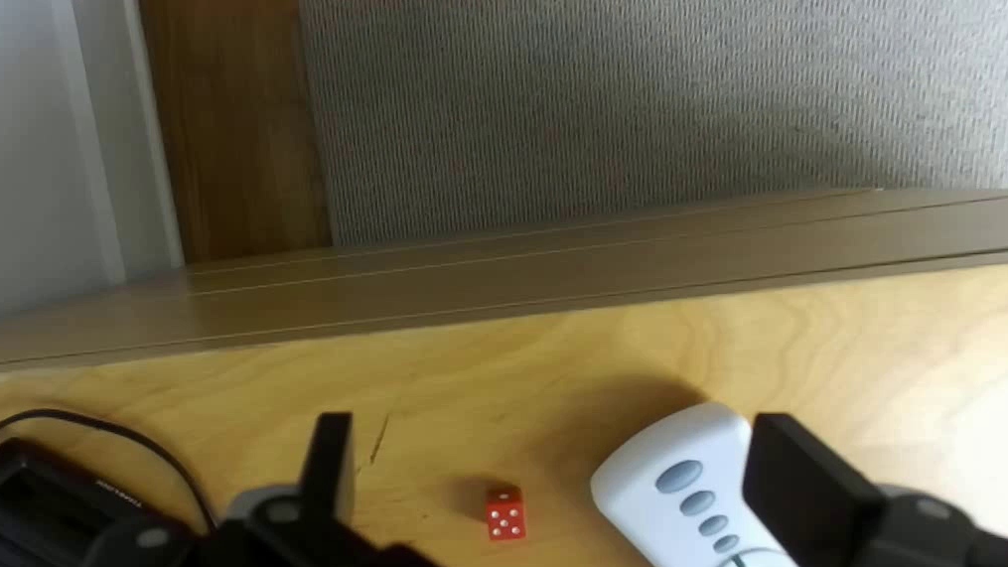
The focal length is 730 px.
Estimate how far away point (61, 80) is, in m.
0.806
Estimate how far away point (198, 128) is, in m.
1.043
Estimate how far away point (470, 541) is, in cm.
30.3
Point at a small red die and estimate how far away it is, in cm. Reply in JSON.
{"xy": [504, 502], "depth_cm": 28.5}
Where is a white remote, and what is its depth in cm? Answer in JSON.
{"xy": [667, 480], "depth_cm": 25.9}
